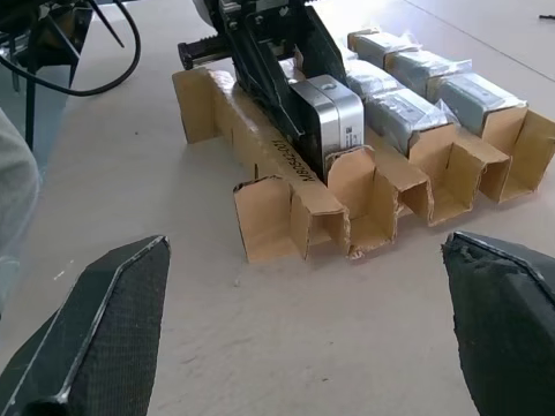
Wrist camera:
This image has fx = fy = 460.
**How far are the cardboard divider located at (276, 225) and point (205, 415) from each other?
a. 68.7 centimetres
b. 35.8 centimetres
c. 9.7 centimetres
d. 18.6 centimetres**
c

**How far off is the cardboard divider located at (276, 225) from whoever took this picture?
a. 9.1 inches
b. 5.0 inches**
a

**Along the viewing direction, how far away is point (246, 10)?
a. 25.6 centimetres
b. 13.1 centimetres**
a

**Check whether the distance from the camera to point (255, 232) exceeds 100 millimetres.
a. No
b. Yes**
b

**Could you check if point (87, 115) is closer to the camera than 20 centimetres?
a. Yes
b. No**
b

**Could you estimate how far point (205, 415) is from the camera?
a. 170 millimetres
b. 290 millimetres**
a

